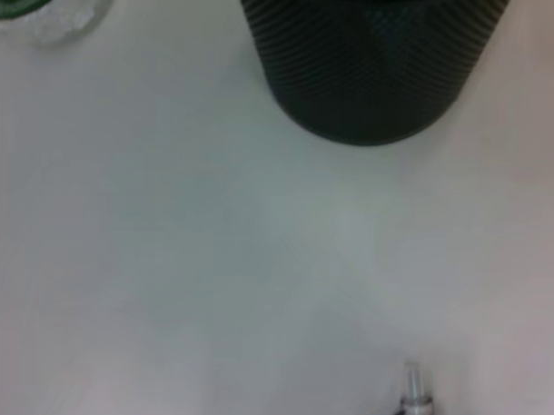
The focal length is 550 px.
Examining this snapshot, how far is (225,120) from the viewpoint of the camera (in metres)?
0.206

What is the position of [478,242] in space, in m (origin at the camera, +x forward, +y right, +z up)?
(0.187, 0.068, -0.012)

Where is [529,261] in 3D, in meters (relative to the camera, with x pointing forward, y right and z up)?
(0.184, 0.084, -0.018)

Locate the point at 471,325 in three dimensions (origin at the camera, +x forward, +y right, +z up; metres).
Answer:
(0.183, 0.064, -0.039)

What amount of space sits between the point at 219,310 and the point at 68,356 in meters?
0.057

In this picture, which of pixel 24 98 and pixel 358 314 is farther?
pixel 24 98

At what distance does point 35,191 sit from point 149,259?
0.172ft

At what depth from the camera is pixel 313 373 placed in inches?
7.34

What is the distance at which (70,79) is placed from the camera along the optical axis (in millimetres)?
217

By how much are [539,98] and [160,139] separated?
137mm

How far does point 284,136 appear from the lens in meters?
0.202

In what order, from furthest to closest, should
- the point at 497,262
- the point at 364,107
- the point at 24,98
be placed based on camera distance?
the point at 24,98
the point at 497,262
the point at 364,107

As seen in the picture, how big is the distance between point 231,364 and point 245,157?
74mm

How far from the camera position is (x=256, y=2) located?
128 millimetres

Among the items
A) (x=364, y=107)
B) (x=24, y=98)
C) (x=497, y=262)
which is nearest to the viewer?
(x=364, y=107)

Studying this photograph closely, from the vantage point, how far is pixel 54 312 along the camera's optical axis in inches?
7.92

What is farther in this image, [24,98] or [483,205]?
[24,98]

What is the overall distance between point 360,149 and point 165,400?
4.38 inches

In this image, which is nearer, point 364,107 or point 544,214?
point 364,107

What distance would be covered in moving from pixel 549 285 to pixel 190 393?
0.125 meters

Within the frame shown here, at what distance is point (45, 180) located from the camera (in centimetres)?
21.1

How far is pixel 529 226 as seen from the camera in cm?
18.6

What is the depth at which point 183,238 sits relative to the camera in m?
0.200
